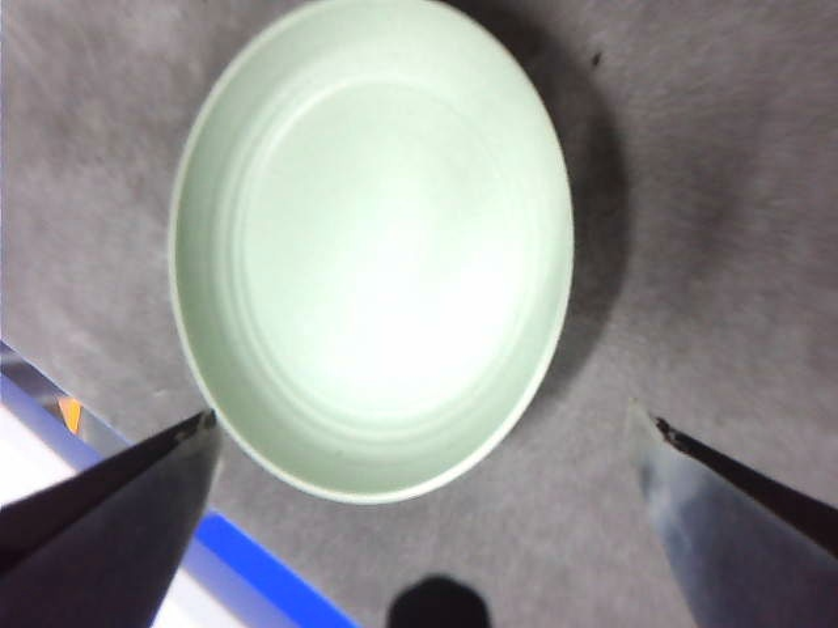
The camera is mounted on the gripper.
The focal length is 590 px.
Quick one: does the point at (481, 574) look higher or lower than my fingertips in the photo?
Lower.
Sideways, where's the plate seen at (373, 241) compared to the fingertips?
2.3 cm left.
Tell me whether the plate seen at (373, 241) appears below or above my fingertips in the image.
Above.
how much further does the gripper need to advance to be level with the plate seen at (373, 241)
About 12.7 cm.
